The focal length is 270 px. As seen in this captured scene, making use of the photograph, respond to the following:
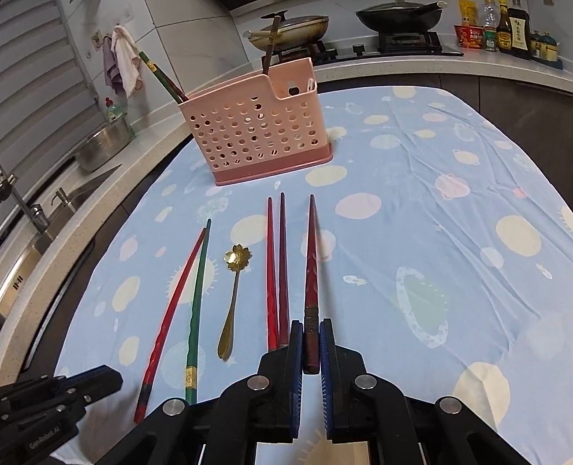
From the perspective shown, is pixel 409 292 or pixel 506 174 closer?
pixel 409 292

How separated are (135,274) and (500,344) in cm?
39.6

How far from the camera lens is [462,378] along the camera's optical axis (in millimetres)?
128

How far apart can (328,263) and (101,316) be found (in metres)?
0.297

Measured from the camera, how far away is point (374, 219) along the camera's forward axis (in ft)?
0.851

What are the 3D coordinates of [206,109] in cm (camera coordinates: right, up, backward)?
(-10.9, 16.6, -33.1)

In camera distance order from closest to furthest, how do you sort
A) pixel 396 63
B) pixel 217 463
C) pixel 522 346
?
pixel 217 463 → pixel 522 346 → pixel 396 63

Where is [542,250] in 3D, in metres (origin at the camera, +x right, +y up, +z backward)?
(0.233, -0.009, -0.167)

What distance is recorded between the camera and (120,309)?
284 millimetres

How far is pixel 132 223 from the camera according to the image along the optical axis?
437 mm

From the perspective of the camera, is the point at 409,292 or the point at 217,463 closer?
the point at 217,463

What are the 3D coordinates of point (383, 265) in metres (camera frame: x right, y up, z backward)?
(0.081, -0.027, -0.216)

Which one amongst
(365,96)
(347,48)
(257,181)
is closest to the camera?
(257,181)

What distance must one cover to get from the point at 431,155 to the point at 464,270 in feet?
0.632

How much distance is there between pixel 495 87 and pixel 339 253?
2.487ft

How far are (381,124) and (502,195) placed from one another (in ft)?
0.823

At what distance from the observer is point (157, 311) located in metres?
0.261

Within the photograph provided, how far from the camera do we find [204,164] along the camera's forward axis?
502 mm

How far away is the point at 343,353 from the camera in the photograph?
86mm

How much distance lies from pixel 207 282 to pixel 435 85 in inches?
30.06

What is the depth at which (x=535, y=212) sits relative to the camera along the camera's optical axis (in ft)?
0.655

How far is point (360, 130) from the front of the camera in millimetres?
422

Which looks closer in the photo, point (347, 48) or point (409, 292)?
point (409, 292)
